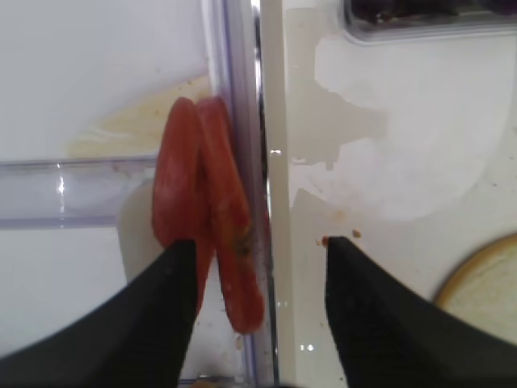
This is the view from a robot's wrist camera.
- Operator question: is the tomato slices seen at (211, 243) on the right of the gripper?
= No.
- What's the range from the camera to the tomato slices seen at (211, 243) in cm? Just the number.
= 15.2
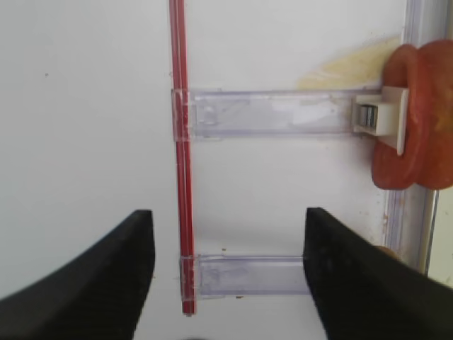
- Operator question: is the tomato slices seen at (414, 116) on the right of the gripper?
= Yes.
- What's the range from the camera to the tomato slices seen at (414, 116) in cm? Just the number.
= 20.9
